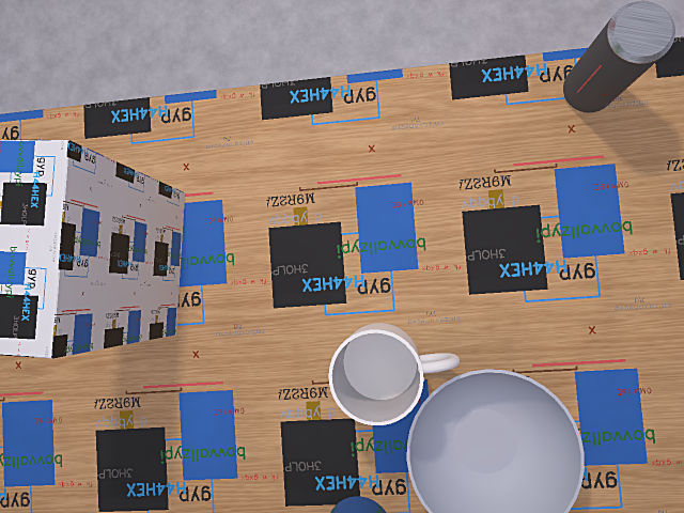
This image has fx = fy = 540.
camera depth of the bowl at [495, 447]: 0.560m
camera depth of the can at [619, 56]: 0.449m
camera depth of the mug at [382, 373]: 0.577m
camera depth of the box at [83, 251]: 0.426m
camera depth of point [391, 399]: 0.570m
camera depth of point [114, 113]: 0.634m
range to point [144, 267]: 0.527m
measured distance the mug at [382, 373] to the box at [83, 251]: 0.315m
